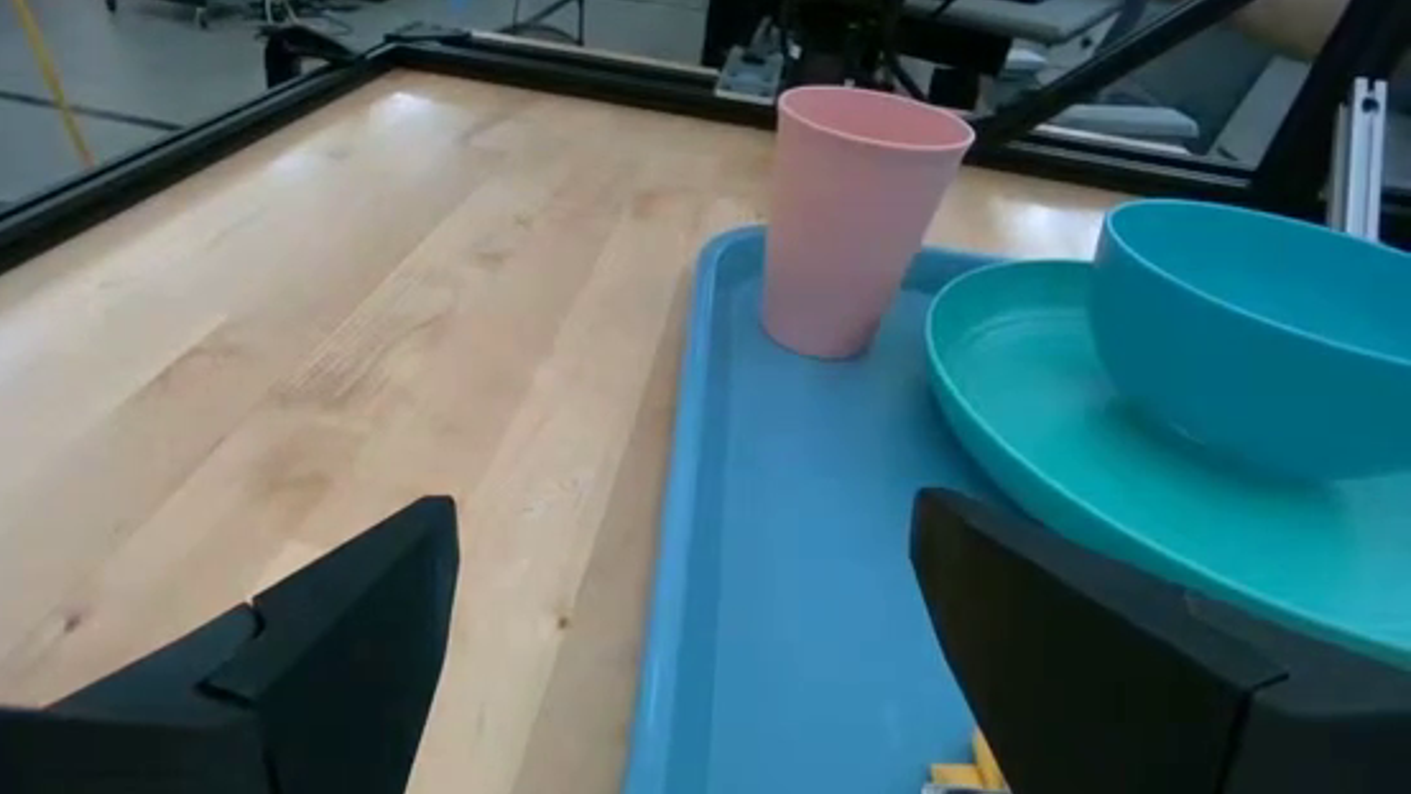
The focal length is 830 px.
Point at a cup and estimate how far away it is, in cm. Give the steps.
Location: (858, 218)
Opposite edges: (846, 355), (878, 94)
Size in pixels = √((878 − 846)² + (355 − 94)²) = 263 px
True size ≈ 12.3 cm
Distance from the camera = focal length × true size / size in pixels = 830 × 12.3 / 263 = 38.8 cm
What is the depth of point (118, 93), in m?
3.017
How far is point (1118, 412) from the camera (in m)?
0.374
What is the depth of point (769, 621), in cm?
26.0
